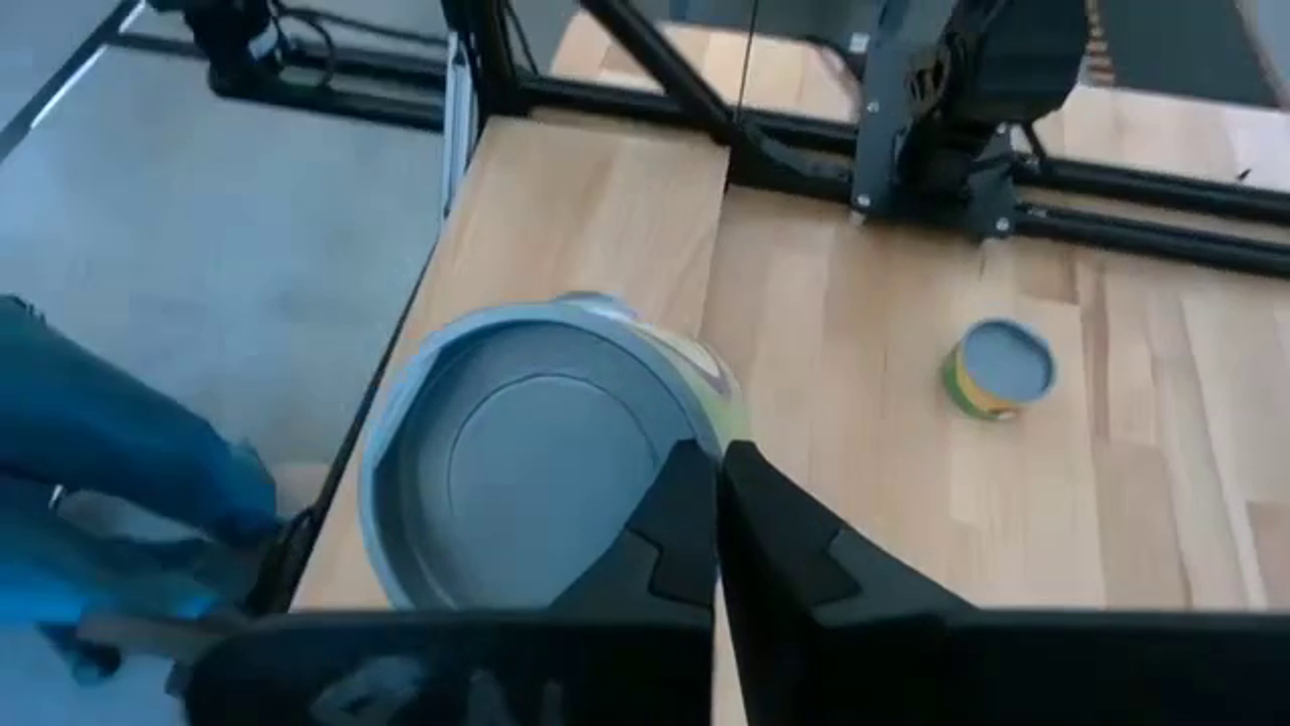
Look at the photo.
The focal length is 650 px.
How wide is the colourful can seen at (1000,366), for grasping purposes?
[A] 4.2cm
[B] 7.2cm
B
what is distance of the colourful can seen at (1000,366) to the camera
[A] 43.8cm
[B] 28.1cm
A
